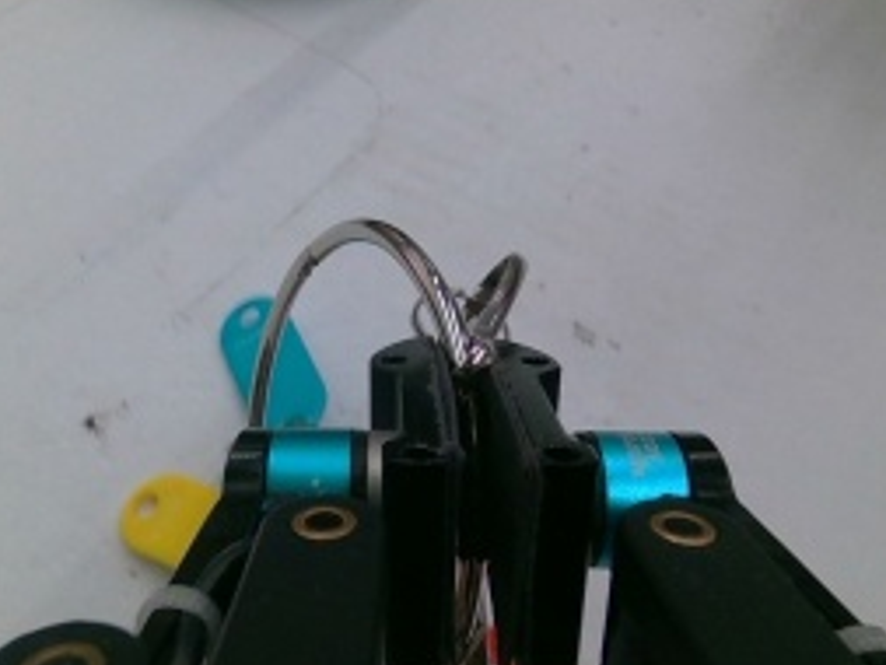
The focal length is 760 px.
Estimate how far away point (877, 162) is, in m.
0.288
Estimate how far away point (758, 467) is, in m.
0.215
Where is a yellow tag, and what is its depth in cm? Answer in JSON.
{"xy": [166, 512], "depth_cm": 19.1}
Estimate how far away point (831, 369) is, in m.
0.235
